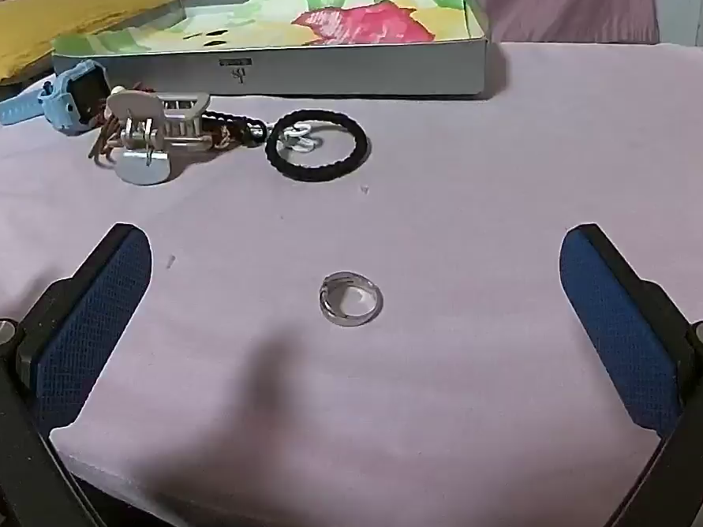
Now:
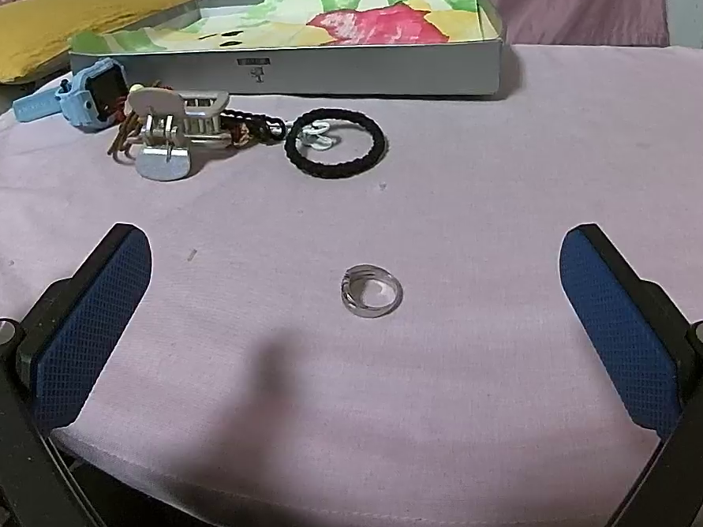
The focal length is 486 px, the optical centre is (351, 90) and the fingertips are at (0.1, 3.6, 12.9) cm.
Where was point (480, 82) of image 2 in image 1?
[466, 81]
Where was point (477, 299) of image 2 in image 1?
[461, 307]
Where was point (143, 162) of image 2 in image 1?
[124, 166]
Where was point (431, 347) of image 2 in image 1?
[413, 358]
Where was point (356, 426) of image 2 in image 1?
[335, 439]
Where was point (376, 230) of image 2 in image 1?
[359, 235]
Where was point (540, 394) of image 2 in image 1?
[527, 405]
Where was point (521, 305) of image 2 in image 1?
[507, 314]
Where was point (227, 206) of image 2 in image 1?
[207, 211]
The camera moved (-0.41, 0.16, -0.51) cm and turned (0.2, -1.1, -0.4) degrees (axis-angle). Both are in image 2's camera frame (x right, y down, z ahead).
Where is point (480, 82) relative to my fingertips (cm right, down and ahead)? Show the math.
In image 1: (466, 81)
Lens distortion: small
Without the rotation = (466, 81) rotated by (-0.2, 1.1, 0.4) degrees = (476, 83)
Disparity in x = 476 − 480 = -4 px, too small to triangulate
Estimated depth ≈ 30.2 cm
Right of the camera ≈ 8.3 cm
Down from the camera ≈ -0.5 cm
From the fingertips = (right, down, depth) − fingertips = (8.3, -0.5, 30.2) − (0.1, 3.6, 12.9) = (8.2, -4.1, 17.3) cm
Would the fingertips close on that exact spot? no
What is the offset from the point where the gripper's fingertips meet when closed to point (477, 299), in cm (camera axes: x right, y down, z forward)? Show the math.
In image 1: (461, 307)
Lens distortion: large, but it has little effect on this depth
Without the rotation = (461, 307) rotated by (-0.2, 1.1, 0.4) degrees = (469, 311)
Disparity in y = 311 − 299 = 12 px
Pixels from centre = 311 − 90 = 221 px
Depth = (focal length × move down − pixels from centre × move ahead) ÷ disparity = (486 × 0.16 − 221 × (-0.51)) ÷ 12 = (77.76 − (-112.71)) ÷ 12 = 190.47 ÷ 12 = 15.9 cm
Right of the camera ≈ 4.6 cm
Down from the camera ≈ 7.5 cm
From the fingertips = (right, down, depth) − fingertips = (4.6, 7.5, 15.9) − (0.1, 3.6, 12.9) = (4.5, 3.9, 3.0) cm
Would the fingertips close on that exact spot? no
